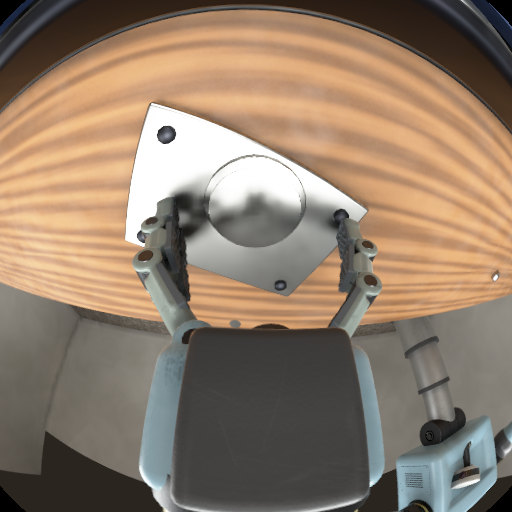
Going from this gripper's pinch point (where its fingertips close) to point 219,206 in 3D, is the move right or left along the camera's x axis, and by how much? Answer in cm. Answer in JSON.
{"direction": "left", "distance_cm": 2.7}

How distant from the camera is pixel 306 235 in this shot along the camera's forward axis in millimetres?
156

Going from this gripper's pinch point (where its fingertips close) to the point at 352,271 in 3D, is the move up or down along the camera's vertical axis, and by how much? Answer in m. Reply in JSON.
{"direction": "down", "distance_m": 0.031}

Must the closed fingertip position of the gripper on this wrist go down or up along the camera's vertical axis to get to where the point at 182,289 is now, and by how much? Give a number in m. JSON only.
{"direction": "down", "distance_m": 0.042}

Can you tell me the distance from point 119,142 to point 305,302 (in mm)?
237

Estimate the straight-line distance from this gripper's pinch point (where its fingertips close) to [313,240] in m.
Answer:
0.045

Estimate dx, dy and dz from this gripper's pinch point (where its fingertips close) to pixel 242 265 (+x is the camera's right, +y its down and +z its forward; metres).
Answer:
(-0.016, 0.031, 0.034)

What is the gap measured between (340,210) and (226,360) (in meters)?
0.134

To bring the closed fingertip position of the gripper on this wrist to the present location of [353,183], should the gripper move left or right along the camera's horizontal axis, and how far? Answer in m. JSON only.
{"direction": "right", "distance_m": 0.066}

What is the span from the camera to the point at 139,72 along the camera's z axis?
77mm

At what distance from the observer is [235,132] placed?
0.106m

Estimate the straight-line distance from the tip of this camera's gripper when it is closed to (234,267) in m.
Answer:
0.054

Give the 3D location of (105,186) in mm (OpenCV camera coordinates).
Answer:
(-122, -56, 130)

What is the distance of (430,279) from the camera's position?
209 mm

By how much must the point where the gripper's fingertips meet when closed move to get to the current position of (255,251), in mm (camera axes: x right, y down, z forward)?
(-5, 19, 23)

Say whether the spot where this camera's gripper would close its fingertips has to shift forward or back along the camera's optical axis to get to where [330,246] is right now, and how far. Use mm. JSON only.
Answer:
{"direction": "forward", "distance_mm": 19}

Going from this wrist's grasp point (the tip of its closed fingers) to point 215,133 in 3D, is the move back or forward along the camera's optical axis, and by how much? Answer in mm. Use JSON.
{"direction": "back", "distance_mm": 39}

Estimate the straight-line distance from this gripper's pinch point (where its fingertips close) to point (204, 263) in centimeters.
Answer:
6.6

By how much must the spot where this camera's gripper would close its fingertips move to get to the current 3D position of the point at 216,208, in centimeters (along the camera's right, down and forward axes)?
(-2.9, -0.7, -1.8)

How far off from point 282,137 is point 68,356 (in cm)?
292.3
